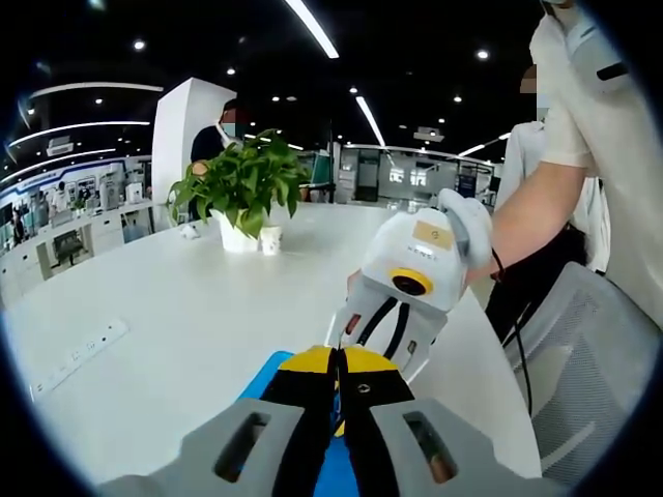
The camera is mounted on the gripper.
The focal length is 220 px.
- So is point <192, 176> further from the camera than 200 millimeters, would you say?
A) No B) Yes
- B
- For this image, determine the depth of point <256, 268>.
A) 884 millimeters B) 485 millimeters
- B
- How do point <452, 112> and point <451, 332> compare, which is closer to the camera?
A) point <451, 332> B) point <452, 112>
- A
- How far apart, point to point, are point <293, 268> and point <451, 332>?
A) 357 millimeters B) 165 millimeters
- A
